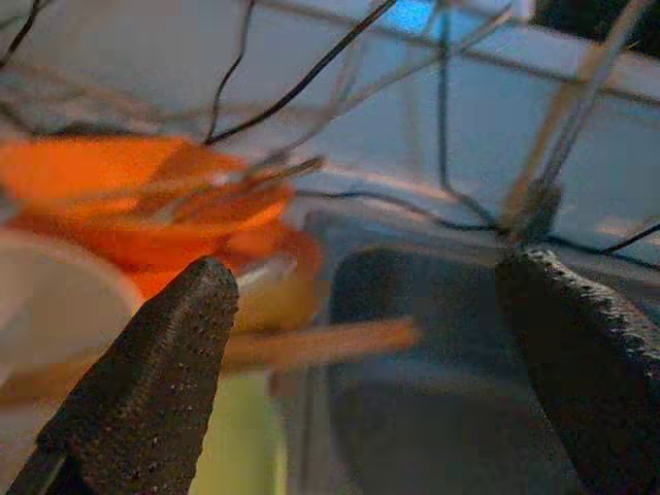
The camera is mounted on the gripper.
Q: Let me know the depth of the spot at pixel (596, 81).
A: I'd estimate 40.8 cm.
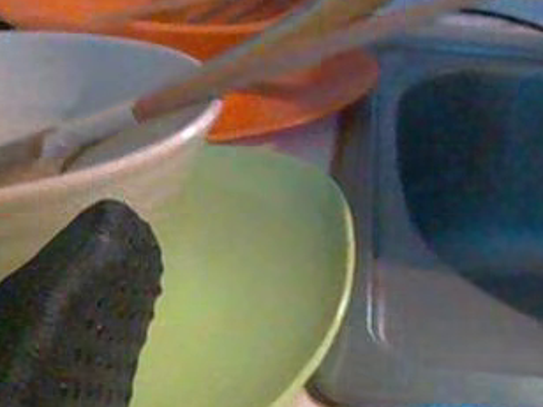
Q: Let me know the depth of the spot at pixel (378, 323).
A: I'd estimate 23.8 cm.
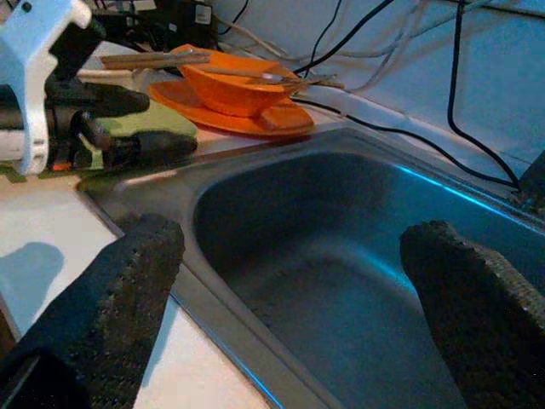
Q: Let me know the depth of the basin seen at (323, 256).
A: I'd estimate 49.9 cm.
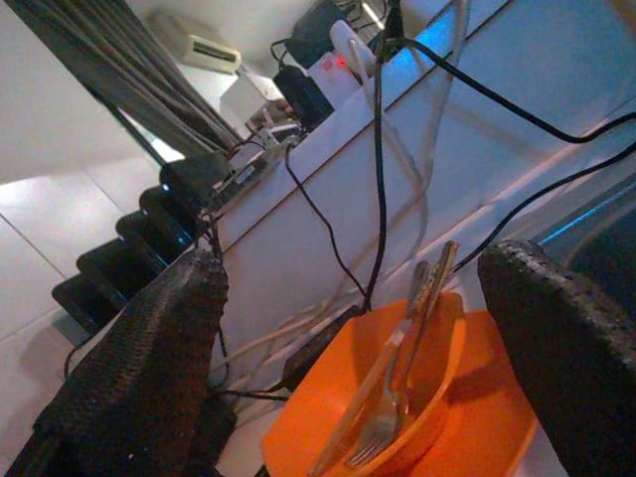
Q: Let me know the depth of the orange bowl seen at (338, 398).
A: I'd estimate 35.5 cm.
